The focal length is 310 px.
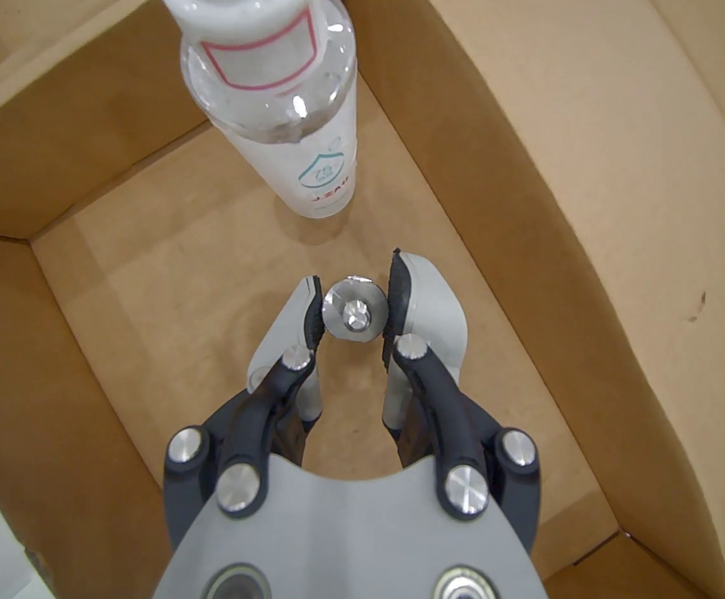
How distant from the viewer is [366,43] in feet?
0.423

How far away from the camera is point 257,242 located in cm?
15.7

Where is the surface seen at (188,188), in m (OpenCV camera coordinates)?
(-0.092, -0.058, 0.155)

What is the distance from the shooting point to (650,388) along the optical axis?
0.094 m

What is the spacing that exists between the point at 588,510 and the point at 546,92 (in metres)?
0.210

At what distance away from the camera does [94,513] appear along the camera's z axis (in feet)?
0.405

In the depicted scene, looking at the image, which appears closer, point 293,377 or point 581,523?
point 293,377

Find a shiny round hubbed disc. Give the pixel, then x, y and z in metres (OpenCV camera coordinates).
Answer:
(354,318), at (-0.004, 0.007, 0.114)

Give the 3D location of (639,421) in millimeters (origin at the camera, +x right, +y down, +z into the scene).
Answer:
(103, 46, 108)

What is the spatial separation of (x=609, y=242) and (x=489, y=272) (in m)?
0.058

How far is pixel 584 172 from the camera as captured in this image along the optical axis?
97mm

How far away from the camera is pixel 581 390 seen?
13.2 cm

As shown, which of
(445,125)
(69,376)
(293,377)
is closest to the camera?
(293,377)

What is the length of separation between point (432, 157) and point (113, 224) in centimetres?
16.9

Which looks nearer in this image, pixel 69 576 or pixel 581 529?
pixel 69 576

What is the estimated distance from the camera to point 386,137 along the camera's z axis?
155 mm

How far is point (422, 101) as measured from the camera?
120 mm

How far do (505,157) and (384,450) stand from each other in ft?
0.479
